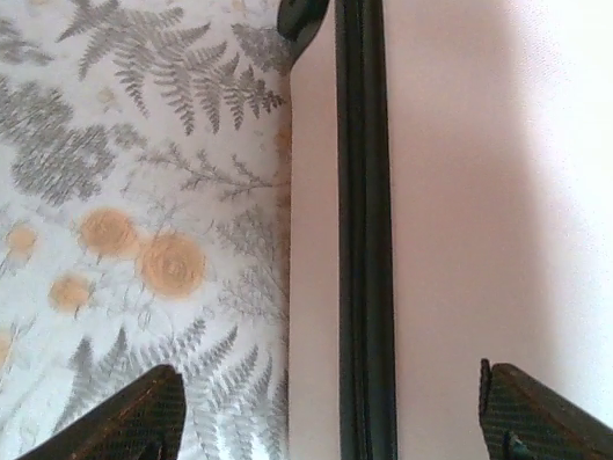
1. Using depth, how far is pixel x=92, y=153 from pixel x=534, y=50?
24.2 cm
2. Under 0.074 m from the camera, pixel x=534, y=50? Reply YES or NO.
NO
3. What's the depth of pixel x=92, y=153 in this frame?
27.5 cm
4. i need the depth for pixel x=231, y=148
32.3 cm
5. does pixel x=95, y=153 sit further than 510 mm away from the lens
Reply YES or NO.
NO
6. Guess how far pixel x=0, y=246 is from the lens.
23.9 cm
